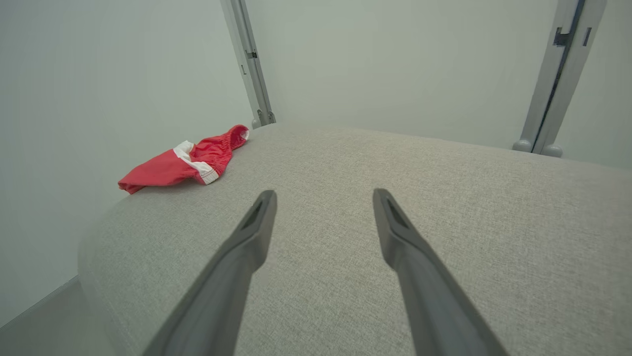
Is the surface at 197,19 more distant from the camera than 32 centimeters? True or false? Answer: True
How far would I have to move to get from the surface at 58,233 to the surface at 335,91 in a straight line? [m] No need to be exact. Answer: Estimated: 0.94 meters.
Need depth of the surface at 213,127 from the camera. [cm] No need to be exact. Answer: 92 centimeters or so.
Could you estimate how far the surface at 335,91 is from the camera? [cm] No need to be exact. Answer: Roughly 90 centimeters from the viewpoint.
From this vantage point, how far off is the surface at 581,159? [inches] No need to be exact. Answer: The surface at 581,159 sits about 23 inches away.
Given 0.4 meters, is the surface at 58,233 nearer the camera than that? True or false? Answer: False
